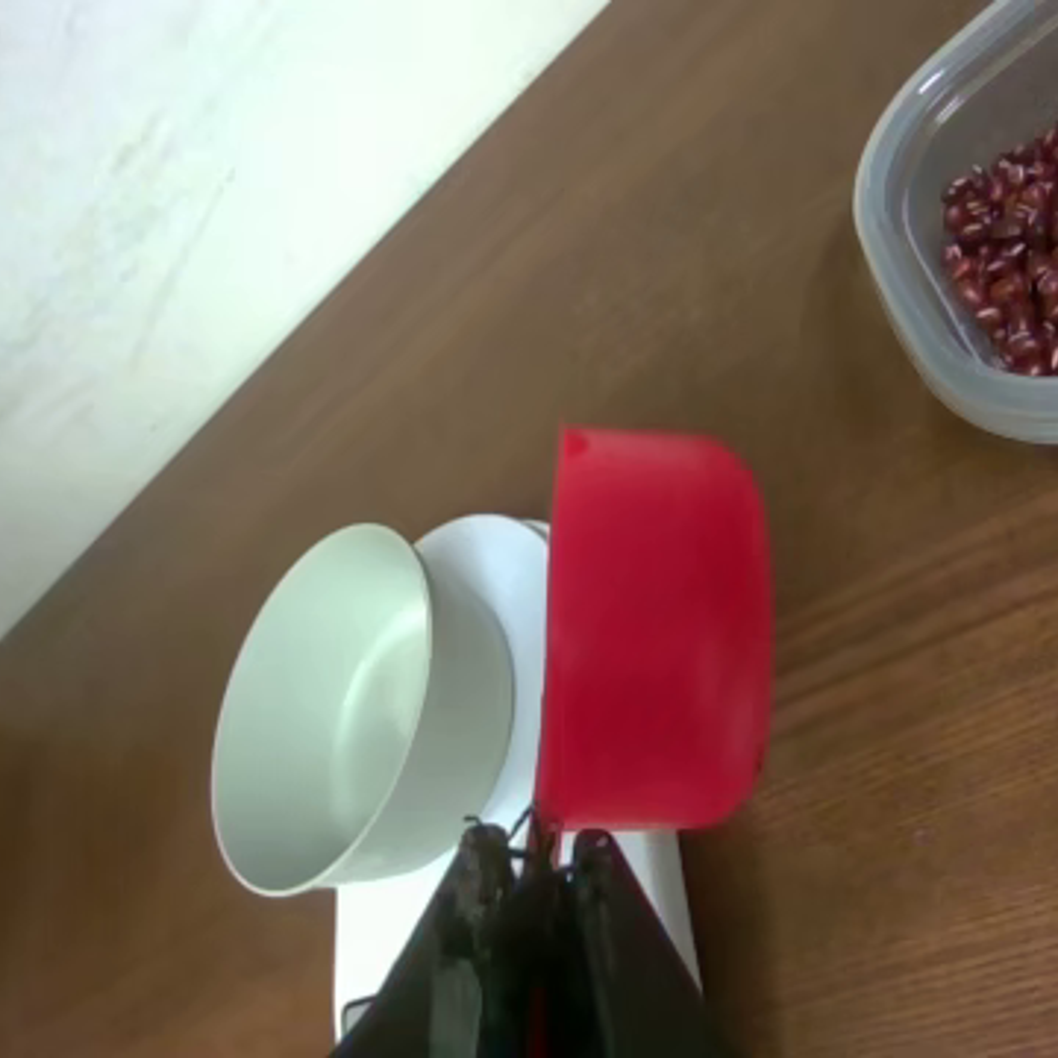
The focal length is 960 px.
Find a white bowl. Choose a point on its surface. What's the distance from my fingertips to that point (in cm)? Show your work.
Where the fingertips would meet: pixel (554, 878), depth ~ 9.5 cm
White bowl: pixel (365, 721), depth ~ 35.8 cm
Forward = object depth - fingertip depth = 35.8 - 9.5 = 26.3 cm
Right of the fingertips ~ -7.1 cm
Down from the fingertips ~ 3.8 cm
Total distance = sqrt(forward**2 + right**2 + down**2) = sqrt(26.3**2 + (-7.1)**2 + 3.8**2) = 27.5 cm
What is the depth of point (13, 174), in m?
0.557
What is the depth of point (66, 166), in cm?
55.8
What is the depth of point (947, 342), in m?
0.202
